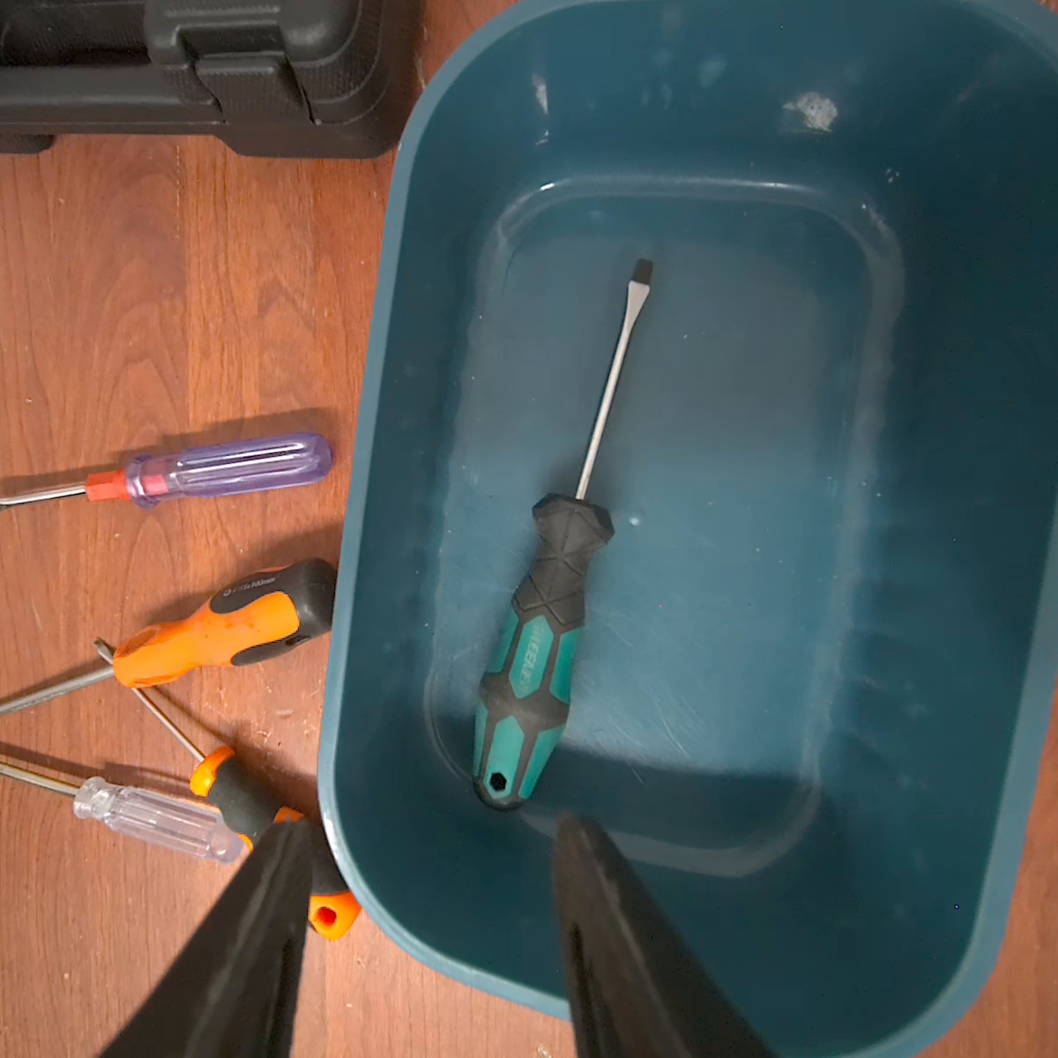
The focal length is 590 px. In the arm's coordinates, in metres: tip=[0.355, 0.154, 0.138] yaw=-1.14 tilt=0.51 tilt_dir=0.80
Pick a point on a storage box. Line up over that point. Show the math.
Storage box: pixel (379, 441)
Going straight down, the gripper lands at: (508, 695)
Offset right in the picture ≈ -0.033 m
Offset up in the picture ≈ 0.072 m
Picture right, in the arm's axes = (cos(yaw), sin(yaw)) = (cos(-1.14), sin(-1.14)) = (0.418, -0.909)
Picture up, in the arm's axes = (-sin(yaw), cos(yaw)) = (0.909, 0.418)
Move = offset right × picture right + offset up × picture up = -0.033 × (0.418, -0.909) + 0.072 × (0.909, 0.418) = (0.052, 0.060) m
Goal = tip + move = (0.355, 0.154) + (0.052, 0.060) = (0.407, 0.214) m
Length of the move = √(0.052² + 0.060²) = 0.079 m
Already lined up (within 0.02 m)? 0.079 ≥ 0.02, so no
